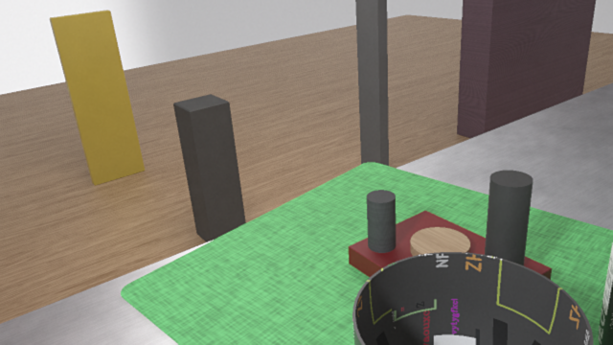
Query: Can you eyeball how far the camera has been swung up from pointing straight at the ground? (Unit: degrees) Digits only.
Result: 66
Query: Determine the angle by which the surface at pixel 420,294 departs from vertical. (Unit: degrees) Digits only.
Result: 6
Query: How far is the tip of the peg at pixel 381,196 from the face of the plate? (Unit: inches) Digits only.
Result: 1.7
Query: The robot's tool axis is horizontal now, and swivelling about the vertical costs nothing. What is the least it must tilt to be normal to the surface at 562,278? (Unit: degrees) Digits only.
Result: 90
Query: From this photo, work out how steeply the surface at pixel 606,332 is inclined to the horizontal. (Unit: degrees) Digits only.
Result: 88
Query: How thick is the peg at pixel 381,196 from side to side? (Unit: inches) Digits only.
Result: 0.9
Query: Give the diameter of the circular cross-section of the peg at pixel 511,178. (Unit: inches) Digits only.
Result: 1.1
